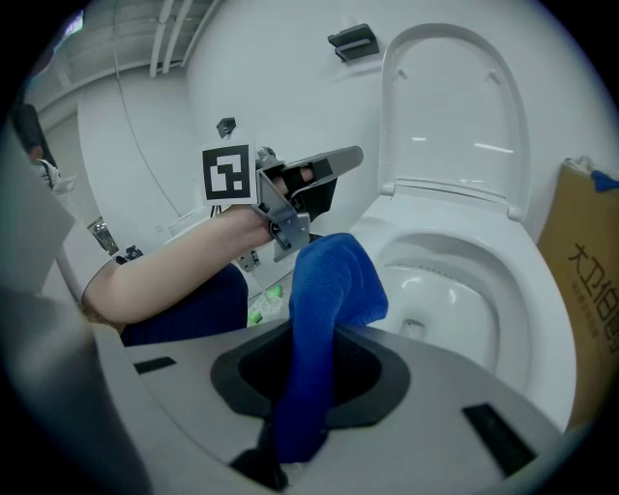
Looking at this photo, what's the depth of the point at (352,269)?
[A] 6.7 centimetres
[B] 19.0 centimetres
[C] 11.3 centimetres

C

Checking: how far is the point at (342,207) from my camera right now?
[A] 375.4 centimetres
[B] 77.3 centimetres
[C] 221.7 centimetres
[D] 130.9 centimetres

B

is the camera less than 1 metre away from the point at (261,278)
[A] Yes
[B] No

A

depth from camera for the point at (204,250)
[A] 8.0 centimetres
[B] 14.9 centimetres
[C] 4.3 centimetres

B

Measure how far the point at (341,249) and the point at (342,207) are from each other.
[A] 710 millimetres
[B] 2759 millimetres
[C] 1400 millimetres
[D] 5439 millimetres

A

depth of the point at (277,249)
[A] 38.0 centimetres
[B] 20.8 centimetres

B

